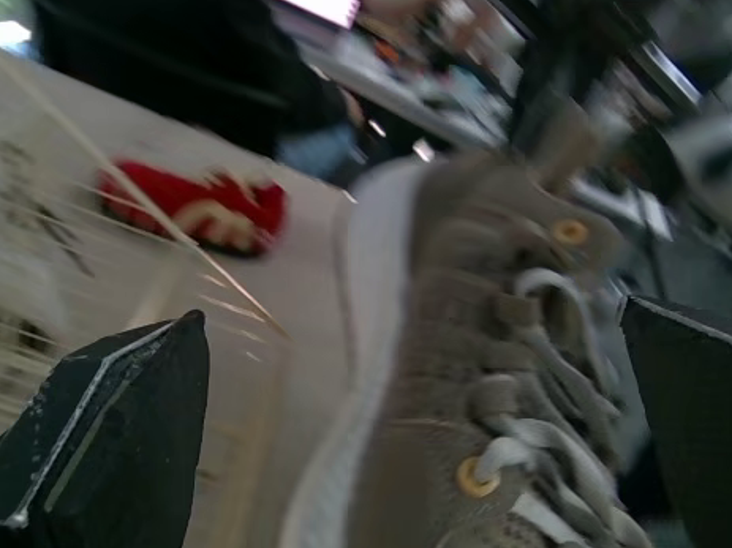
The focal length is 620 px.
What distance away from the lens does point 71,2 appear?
2.678 ft

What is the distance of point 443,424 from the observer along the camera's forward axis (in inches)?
5.91

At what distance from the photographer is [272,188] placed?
1.685 feet

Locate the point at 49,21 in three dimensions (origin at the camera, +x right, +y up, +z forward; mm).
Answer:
(-429, 344, 839)

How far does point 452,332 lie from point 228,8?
76.7 cm

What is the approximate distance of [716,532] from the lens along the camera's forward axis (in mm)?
75

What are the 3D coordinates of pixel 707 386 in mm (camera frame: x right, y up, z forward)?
(43, -14, 78)

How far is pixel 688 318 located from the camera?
0.085 m

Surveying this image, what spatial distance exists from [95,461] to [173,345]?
2.6cm

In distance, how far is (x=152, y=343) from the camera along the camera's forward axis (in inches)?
3.16

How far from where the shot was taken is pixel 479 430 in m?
0.150

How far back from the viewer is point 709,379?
0.078 meters

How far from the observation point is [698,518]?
79mm

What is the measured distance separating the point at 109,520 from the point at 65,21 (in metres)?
0.919

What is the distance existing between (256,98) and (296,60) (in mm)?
91

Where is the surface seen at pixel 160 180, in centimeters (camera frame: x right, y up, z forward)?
(-16.2, 7.4, 49.0)
